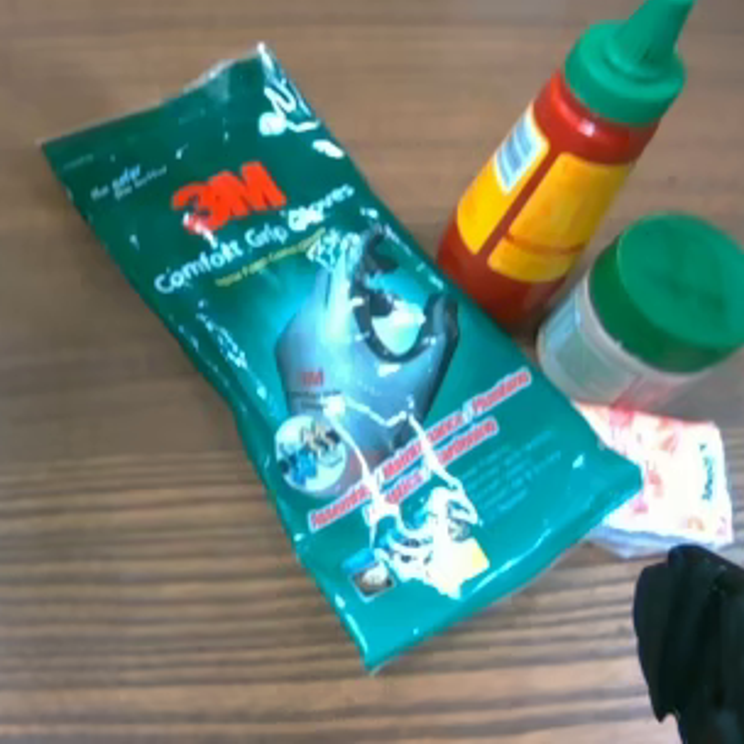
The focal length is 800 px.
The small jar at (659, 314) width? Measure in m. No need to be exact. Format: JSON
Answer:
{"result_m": 0.06}
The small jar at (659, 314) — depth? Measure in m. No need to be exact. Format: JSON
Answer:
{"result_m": 0.31}
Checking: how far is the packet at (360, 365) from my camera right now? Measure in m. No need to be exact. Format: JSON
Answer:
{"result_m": 0.35}
